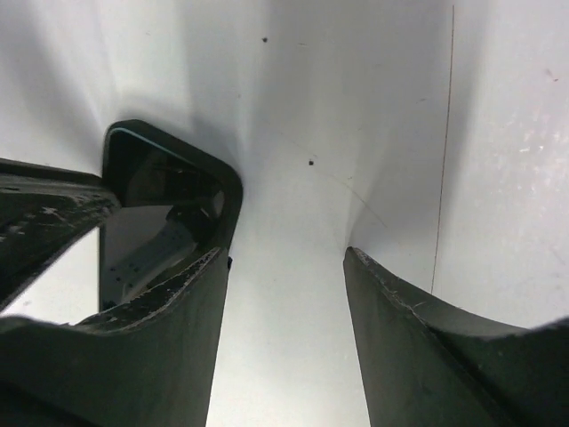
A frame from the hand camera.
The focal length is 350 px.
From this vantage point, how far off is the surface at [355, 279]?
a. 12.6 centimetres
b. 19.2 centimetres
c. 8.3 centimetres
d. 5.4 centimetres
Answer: a
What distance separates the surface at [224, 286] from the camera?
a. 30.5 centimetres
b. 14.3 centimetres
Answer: b
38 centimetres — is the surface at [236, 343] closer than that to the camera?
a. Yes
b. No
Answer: a
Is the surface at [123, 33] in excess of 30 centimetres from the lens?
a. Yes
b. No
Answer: b
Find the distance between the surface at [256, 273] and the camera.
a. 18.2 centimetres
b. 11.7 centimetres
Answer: a
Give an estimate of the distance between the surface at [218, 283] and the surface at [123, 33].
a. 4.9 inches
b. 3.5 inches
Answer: a
